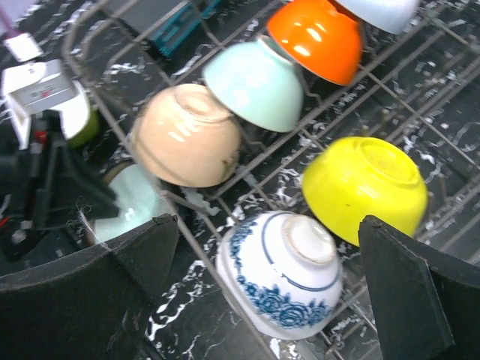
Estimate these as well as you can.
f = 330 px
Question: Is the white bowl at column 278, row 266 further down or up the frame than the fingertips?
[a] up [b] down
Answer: b

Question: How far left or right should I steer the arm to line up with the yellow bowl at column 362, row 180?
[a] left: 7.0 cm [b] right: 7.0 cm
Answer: b

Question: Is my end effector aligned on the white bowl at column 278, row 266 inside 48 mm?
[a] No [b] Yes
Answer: a

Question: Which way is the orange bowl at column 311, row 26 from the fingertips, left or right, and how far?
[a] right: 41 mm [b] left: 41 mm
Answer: a

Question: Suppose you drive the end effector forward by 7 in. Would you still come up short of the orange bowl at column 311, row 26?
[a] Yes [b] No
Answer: a

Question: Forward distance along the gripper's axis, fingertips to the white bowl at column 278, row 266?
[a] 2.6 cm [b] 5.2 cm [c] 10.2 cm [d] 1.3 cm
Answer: a

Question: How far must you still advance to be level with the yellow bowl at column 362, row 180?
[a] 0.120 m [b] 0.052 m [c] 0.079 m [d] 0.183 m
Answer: c

